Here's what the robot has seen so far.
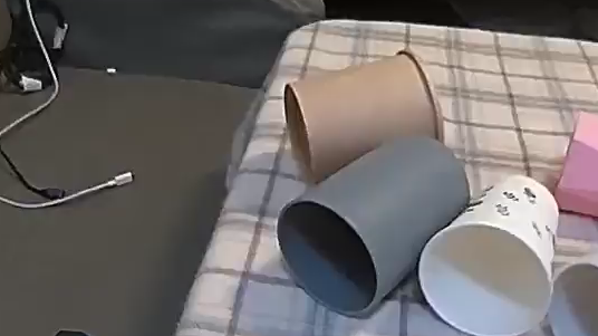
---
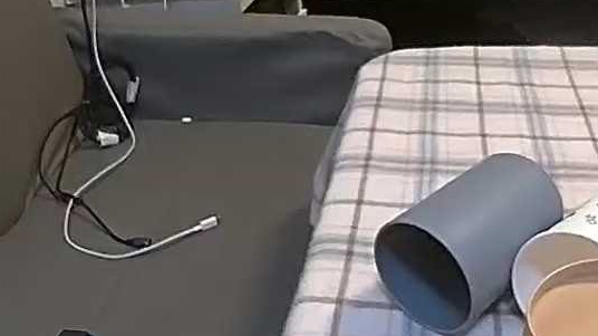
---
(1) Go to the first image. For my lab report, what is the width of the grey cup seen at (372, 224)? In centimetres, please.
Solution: 6.4 cm
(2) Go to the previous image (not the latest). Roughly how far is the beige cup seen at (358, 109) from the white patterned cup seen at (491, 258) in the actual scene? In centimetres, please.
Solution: 13.6 cm
